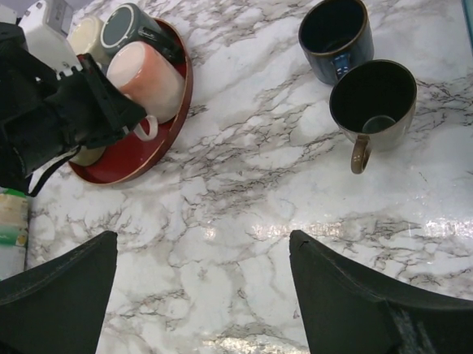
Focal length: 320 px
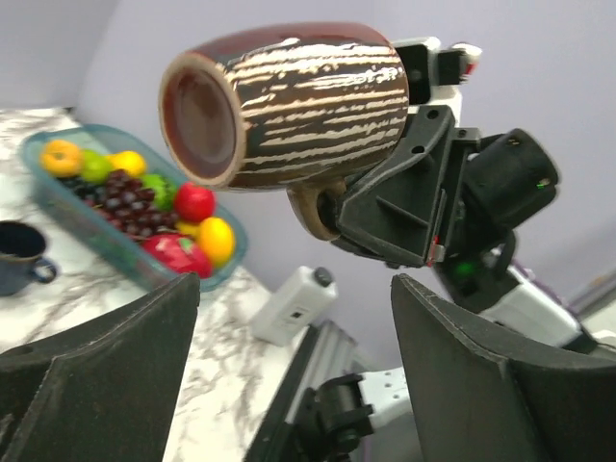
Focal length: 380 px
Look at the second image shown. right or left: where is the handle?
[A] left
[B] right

A

